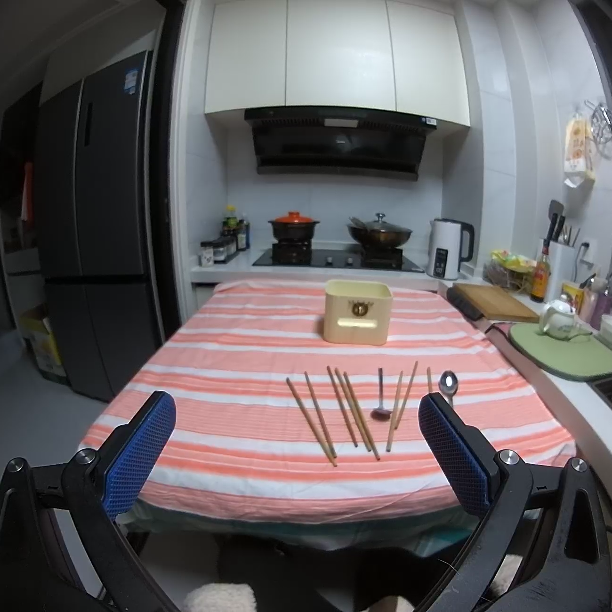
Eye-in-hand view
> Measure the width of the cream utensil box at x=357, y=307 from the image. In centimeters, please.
15.9 cm.
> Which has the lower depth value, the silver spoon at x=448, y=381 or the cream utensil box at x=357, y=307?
The silver spoon.
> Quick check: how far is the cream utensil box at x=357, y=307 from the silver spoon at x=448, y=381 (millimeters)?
273 mm.
